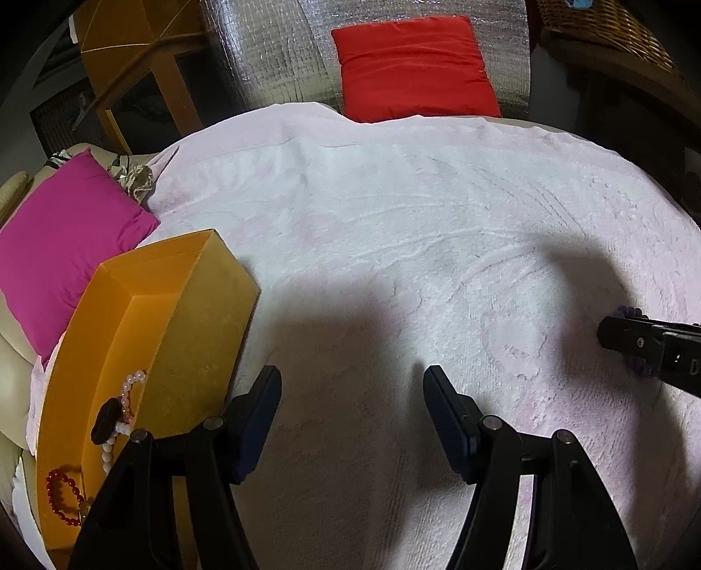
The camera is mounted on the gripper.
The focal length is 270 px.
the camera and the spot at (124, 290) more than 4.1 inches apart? yes
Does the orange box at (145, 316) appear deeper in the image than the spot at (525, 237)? yes
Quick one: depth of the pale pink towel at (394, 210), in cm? 22.2 centimetres
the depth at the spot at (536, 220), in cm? 18.1 centimetres
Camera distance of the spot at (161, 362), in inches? 4.0 inches
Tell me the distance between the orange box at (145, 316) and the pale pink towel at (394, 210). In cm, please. 26.2 centimetres
